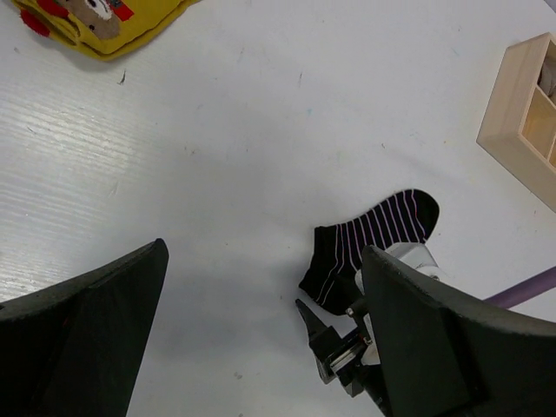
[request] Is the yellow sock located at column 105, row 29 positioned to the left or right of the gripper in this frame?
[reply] Left
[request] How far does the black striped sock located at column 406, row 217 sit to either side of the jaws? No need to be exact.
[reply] Right 16 cm
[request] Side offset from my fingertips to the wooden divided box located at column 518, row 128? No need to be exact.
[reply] Right 31 cm
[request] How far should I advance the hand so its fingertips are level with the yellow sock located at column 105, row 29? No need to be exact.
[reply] 18 cm
